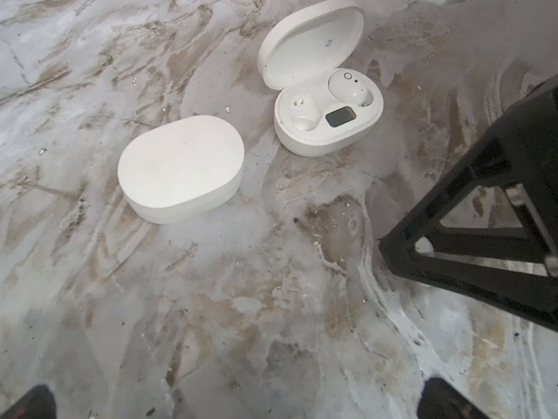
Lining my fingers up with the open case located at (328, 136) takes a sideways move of five centimetres to the right.
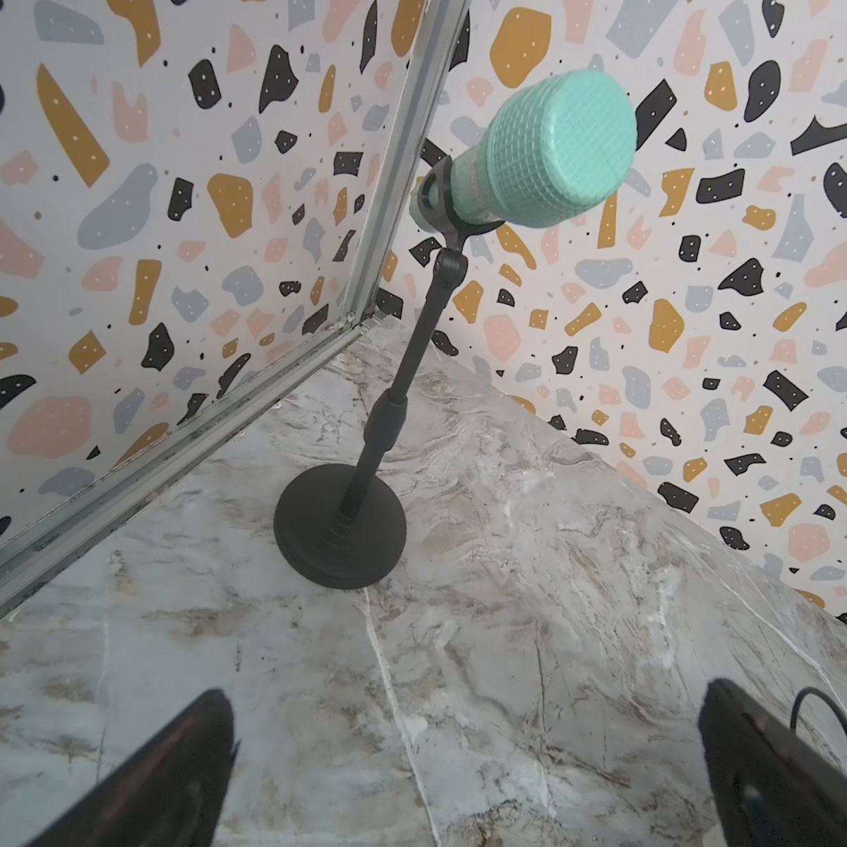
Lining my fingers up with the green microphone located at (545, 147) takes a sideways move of three centimetres to the right.
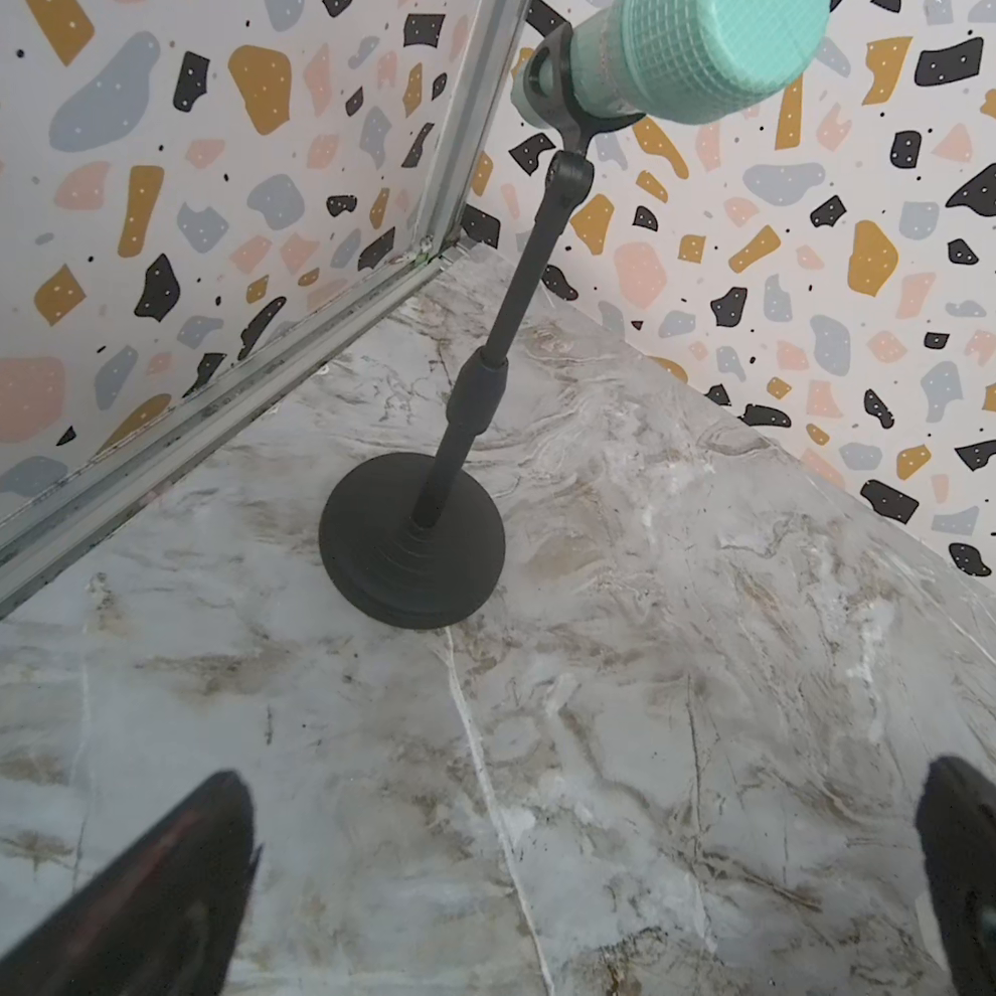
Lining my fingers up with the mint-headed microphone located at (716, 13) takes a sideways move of three centimetres to the right.
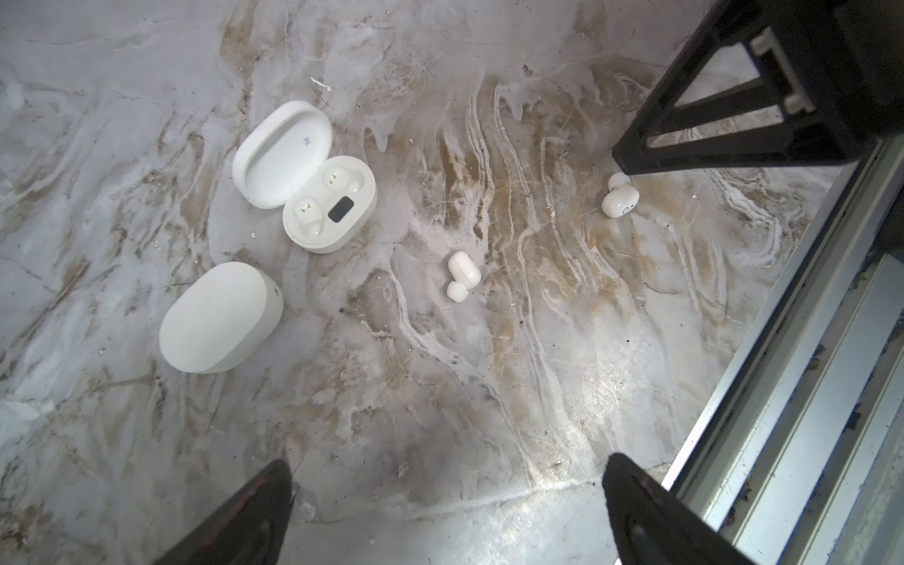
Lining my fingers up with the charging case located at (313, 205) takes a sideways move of eight centimetres to the left.
